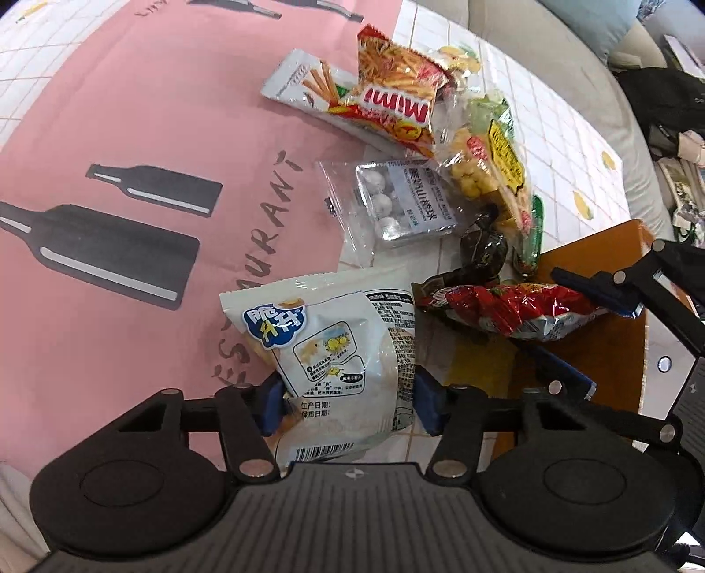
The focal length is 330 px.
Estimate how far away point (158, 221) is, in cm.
16.5
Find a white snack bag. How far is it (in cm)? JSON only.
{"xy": [336, 335], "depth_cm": 12.7}
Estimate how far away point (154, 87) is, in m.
0.173
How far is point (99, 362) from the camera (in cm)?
13.9
